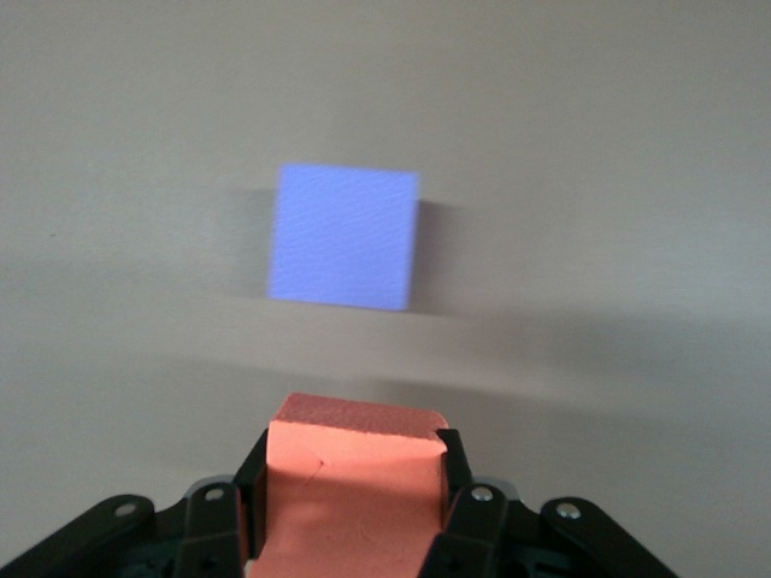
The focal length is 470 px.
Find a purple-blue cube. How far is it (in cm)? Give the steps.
Position in the image: (343, 229)
Edge pixels: (273, 229), (414, 242)
Size in the image = √((414 - 273)² + (242 - 229)²) = 142 px
Real size ≈ 6.1 cm
Distance = focal length · real size / size in the image = 470 · 6.1 / 142 = 20.2 cm
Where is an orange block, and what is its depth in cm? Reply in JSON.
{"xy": [354, 466], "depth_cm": 13.2}
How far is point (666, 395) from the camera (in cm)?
25.5
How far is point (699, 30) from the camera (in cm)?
24.9
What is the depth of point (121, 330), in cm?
26.8
